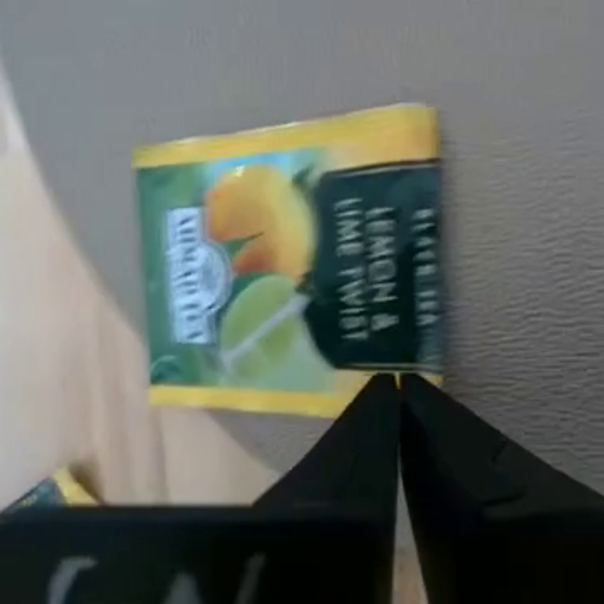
Q1. how far forward must the claw go to be level with the yellow sachet at (297, 259)
A1. 0.5 inches

Q2. Sideways move to line up with the yellow sachet at (297, 259), please.
A2. left: 0.8 inches

Q3. Estimate the vertical offset, in the gripper frame, from the end-effector axis to the yellow sachet at (297, 259).
A3. up: 1.0 inches

